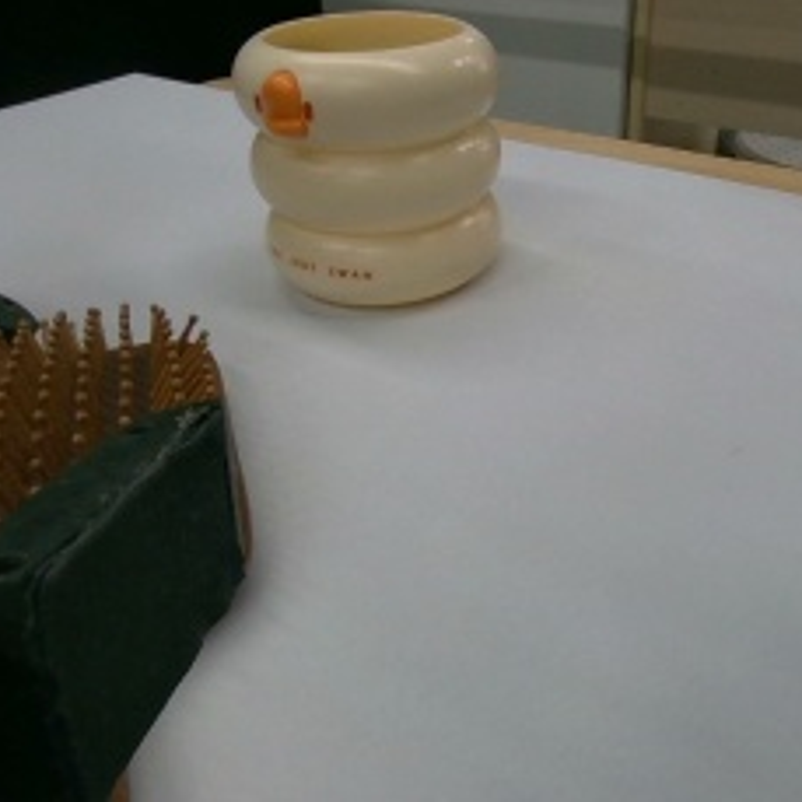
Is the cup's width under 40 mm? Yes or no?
No

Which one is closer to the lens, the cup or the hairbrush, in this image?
The hairbrush

